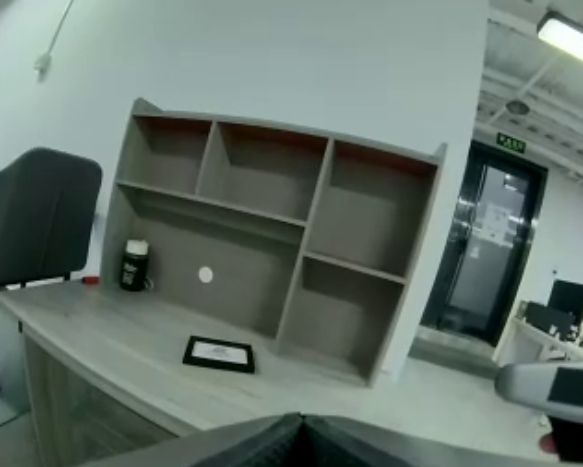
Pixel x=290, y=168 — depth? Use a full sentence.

The distance between the lens and pixel x=290, y=168 is 792 millimetres.

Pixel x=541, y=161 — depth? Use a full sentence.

The distance between the lens and pixel x=541, y=161 is 2744 millimetres.

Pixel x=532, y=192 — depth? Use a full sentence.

The distance between the lens and pixel x=532, y=192 is 2780 millimetres.

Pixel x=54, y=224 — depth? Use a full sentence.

The distance between the lens and pixel x=54, y=224 is 724 millimetres.

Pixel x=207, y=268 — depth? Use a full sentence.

The distance between the lens and pixel x=207, y=268 is 844 millimetres.

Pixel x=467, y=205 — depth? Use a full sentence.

The distance between the lens and pixel x=467, y=205 is 2984 millimetres.

